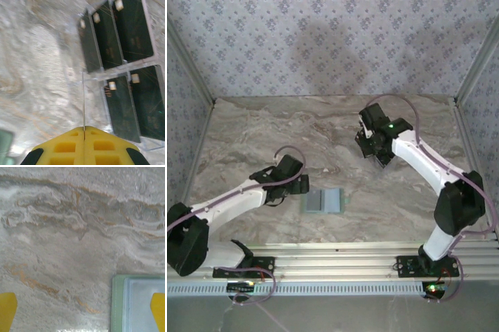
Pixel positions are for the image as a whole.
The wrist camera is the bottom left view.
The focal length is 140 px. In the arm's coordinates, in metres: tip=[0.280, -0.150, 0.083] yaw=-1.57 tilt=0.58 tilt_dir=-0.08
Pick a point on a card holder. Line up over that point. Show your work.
Card holder: pixel (118, 304)
Going straight down, the gripper lands at: (80, 286)
Offset right in the image ≈ 0.046 m
Offset up in the image ≈ -0.022 m
Image right, in the arm's axes = (cos(yaw), sin(yaw)) = (cos(-1.57), sin(-1.57)) = (0.001, -1.000)
Image up, in the arm's axes = (-sin(yaw), cos(yaw)) = (1.000, 0.001)
Move = offset right × image right + offset up × image up = 0.046 × (0.001, -1.000) + (-0.022) × (1.000, 0.001) = (-0.022, -0.046) m
New position = tip + move = (0.280, -0.150) + (-0.022, -0.046) = (0.258, -0.196) m
Distance to move = √((-0.022)² + (-0.046)²) = 0.051 m
Lined up to begin with (within 0.02 m)? 0.051 ≥ 0.02, so no
